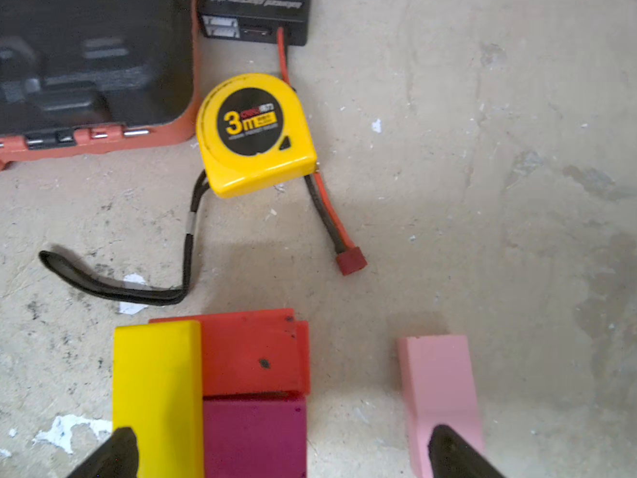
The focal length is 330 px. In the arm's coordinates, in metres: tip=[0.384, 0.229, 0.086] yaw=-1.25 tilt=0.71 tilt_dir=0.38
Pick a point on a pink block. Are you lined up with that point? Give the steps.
Pink block: at (437, 389)
Spot straight below the gripper: (282, 424)
Offset right in the picture ~ 0.072 m
Offset up in the picture ~ 0.008 m
Picture right, in the arm's axes = (cos(yaw), sin(yaw)) = (cos(-1.25), sin(-1.25)) = (0.315, -0.949)
Picture up, in the arm's axes = (-sin(yaw), cos(yaw)) = (0.949, 0.315)
Move = offset right * picture right + offset up * picture up = 0.072 * (0.315, -0.949) + 0.008 * (0.949, 0.315) = (0.030, -0.066) m
New position = tip + move = (0.384, 0.229) + (0.030, -0.066) = (0.414, 0.163) m
Length of the move = sqrt(0.030**2 + (-0.066)**2) = 0.072 m
Lined up (within 0.02 m)? 0.072 >= 0.02, so no
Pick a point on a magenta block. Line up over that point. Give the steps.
Magenta block: at (254, 441)
Spot straight below the gripper: (282, 424)
Offset right in the picture ~ -0.010 m
Offset up in the picture ~ -0.006 m
Picture right, in the arm's axes = (cos(yaw), sin(yaw)) = (cos(-1.25), sin(-1.25)) = (0.315, -0.949)
Picture up, in the arm's axes = (-sin(yaw), cos(yaw)) = (0.949, 0.315)
Move = offset right * picture right + offset up * picture up = -0.010 * (0.315, -0.949) + (-0.006) * (0.949, 0.315) = (-0.009, 0.008) m
New position = tip + move = (0.384, 0.229) + (-0.009, 0.008) = (0.375, 0.237) m
Length of the move = sqrt((-0.009)**2 + 0.008**2) = 0.012 m
Lined up before the move (within 0.02 m)? 0.012 < 0.02, so yes
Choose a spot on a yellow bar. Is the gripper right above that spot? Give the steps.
Yellow bar: at (157, 415)
Spot straight below the gripper: (282, 424)
Offset right in the picture ~ -0.042 m
Offset up in the picture ~ 0.006 m
Picture right, in the arm's axes = (cos(yaw), sin(yaw)) = (cos(-1.25), sin(-1.25)) = (0.315, -0.949)
Picture up, in the arm's axes = (-sin(yaw), cos(yaw)) = (0.949, 0.315)
Move = offset right * picture right + offset up * picture up = -0.042 * (0.315, -0.949) + 0.006 * (0.949, 0.315) = (-0.008, 0.042) m
New position = tip + move = (0.384, 0.229) + (-0.008, 0.042) = (0.376, 0.271) m
Length of the move = sqrt((-0.008)**2 + 0.042**2) = 0.043 m
Lined up (within 0.02 m)? 0.043 >= 0.02, so no
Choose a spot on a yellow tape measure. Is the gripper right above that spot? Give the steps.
Yellow tape measure: at (254, 135)
Spot straight below the gripper: (282, 424)
Offset right in the picture ~ -0.012 m
Offset up in the picture ~ 0.125 m
Picture right, in the arm's axes = (cos(yaw), sin(yaw)) = (cos(-1.25), sin(-1.25)) = (0.315, -0.949)
Picture up, in the arm's axes = (-sin(yaw), cos(yaw)) = (0.949, 0.315)
Move = offset right * picture right + offset up * picture up = -0.012 * (0.315, -0.949) + 0.125 * (0.949, 0.315) = (0.115, 0.051) m
New position = tip + move = (0.384, 0.229) + (0.115, 0.051) = (0.499, 0.280) m
Length of the move = sqrt(0.115**2 + 0.051**2) = 0.126 m
Lined up (within 0.02 m)? 0.126 >= 0.02, so no
